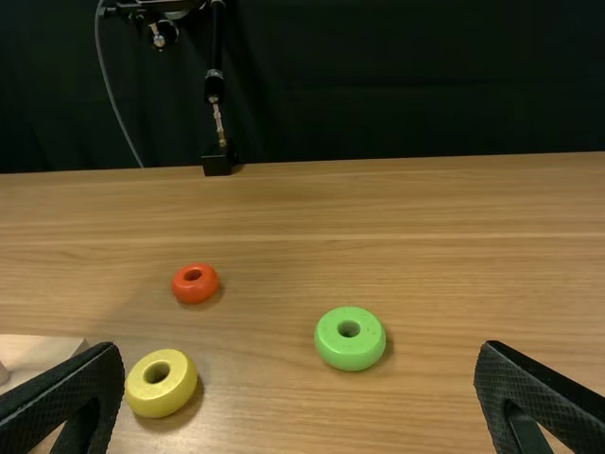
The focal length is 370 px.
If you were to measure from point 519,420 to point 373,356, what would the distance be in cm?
18.5

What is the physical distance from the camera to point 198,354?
29.3 centimetres

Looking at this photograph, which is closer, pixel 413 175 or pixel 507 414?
pixel 507 414

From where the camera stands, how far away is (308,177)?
0.562 meters

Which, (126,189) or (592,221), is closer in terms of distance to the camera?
(592,221)

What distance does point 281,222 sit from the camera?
45.7 cm

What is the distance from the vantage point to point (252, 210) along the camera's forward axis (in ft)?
1.609

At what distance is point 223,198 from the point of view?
0.530 metres

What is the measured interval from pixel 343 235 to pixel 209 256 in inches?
5.99

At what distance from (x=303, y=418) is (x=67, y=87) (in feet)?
2.538

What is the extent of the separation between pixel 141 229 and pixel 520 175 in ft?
1.706

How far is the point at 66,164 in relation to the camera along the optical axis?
805mm

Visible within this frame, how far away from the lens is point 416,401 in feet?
0.793

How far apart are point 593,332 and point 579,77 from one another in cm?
51.4

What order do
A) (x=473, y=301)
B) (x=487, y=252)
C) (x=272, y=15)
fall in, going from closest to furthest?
(x=473, y=301), (x=487, y=252), (x=272, y=15)

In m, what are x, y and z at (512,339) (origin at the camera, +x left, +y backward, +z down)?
(-0.164, -0.276, 0.084)

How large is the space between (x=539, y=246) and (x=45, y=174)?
80.3cm

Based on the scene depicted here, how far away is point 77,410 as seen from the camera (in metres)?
0.079

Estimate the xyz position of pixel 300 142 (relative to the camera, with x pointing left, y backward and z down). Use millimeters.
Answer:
(-7, -735, -173)

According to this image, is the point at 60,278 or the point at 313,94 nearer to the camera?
the point at 60,278

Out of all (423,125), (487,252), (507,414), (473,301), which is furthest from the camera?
(423,125)

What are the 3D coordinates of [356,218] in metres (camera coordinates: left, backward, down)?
(-0.073, -0.447, -0.012)

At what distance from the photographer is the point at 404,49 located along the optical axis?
0.618 metres
